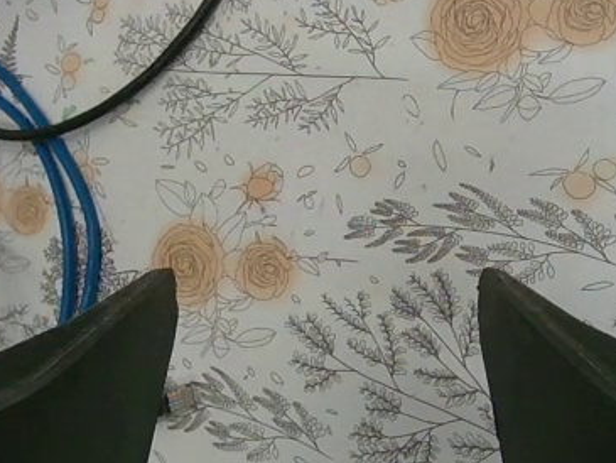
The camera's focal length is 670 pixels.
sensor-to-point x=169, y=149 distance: 32.3 centimeters
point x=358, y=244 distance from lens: 28.4 centimeters
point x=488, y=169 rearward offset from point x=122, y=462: 14.6 centimeters
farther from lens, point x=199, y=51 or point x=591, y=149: Point x=199, y=51
